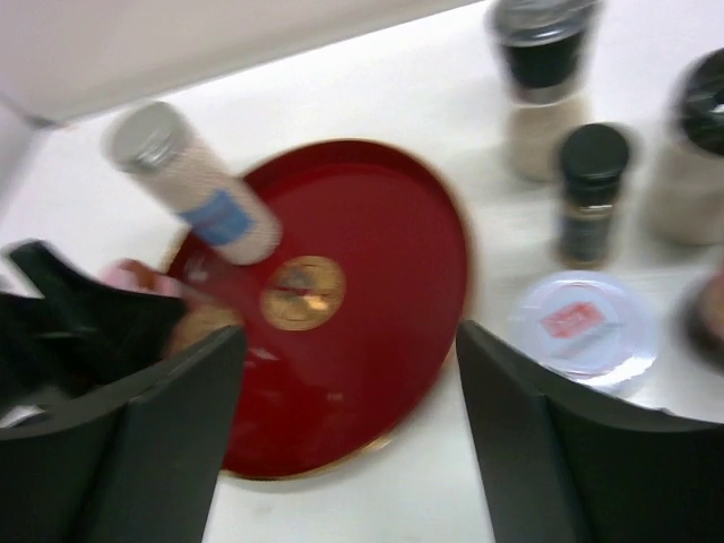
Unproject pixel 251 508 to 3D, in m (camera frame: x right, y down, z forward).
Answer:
(-0.081, 0.168, 0.318)

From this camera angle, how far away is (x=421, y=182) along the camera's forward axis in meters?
0.389

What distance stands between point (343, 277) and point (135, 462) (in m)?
0.300

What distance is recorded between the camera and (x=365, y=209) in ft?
1.319

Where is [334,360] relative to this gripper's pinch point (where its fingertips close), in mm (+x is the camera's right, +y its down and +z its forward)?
(-18, 46, 194)

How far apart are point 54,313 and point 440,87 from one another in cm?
38.3

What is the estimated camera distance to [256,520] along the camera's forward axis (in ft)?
1.025

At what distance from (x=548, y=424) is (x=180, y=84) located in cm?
70.5

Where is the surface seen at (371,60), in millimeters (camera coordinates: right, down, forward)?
(9, -245, 505)

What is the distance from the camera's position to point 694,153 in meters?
0.232

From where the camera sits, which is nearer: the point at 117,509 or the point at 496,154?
the point at 117,509

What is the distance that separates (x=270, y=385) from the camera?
0.354 meters

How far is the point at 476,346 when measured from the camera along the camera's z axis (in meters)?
0.122

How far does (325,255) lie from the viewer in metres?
0.395

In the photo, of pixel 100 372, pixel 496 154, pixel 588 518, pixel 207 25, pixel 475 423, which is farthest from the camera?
pixel 207 25

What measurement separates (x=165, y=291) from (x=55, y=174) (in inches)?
19.16

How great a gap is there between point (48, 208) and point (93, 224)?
4.74 inches

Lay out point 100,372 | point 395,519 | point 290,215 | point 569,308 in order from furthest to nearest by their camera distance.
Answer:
point 290,215
point 395,519
point 100,372
point 569,308

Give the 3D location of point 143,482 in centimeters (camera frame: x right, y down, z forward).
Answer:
(-4.1, 3.9, 8.2)

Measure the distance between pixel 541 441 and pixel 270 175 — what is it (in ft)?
1.374

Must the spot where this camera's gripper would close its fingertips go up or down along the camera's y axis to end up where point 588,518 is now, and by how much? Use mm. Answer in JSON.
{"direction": "down", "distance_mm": 17}

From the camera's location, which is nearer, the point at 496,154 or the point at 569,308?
the point at 569,308

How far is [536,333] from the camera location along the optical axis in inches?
8.36

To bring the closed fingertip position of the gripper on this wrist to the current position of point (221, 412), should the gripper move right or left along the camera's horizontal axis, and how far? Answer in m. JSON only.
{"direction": "left", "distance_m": 0.035}

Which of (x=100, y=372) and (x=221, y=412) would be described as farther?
(x=100, y=372)

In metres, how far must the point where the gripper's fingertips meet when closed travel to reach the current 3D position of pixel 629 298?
0.145

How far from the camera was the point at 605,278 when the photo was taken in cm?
21.9
